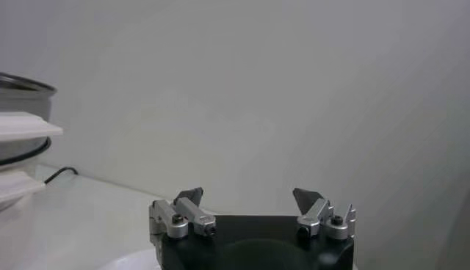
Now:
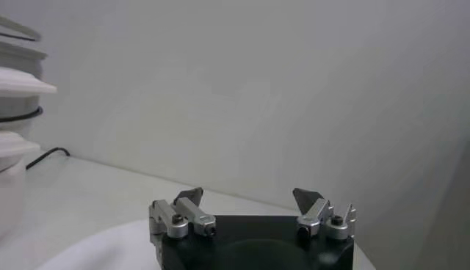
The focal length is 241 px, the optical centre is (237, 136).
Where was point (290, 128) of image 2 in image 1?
[294, 151]
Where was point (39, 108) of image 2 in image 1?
[47, 140]
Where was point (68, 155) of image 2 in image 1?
[76, 173]
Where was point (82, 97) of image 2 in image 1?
[91, 117]
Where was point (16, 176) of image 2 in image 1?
[23, 208]
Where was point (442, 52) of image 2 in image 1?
[450, 78]
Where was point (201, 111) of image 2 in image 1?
[206, 134]
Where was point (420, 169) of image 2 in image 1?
[428, 196]
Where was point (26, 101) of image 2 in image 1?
[35, 141]
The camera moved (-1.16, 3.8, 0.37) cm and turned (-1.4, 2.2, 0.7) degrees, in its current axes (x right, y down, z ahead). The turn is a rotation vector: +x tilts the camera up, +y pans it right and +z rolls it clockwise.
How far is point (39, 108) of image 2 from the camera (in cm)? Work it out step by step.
Match in image 1: (47, 140)
Lens distortion: small
Corrected for the turn = (47, 140) rotated by (1.4, -2.2, -0.7) degrees = (32, 137)
Parallax in y = 137 - 108 = 29 px
Pixels from centre = 137 - 136 = 1 px
Depth = (focal length · move down - pixels from centre · move ahead) / parallax = (241 · 3.8 - 1 · 0.37) / 29 = (915.8 - 0.37) / 29 = 915.43 / 29 = 31.6 cm
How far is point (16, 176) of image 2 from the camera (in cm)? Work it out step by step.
Match in image 1: (23, 208)
Lens distortion: small
Corrected for the turn = (23, 208) rotated by (1.4, -2.2, -0.7) degrees = (8, 207)
Parallax in y = 207 - 176 = 31 px
Pixels from centre = 207 - 136 = 71 px
Depth = (focal length · move down - pixels from centre · move ahead) / parallax = (241 · 3.8 - 71 · 0.37) / 31 = (915.8 - 26.27) / 31 = 889.53 / 31 = 28.7 cm
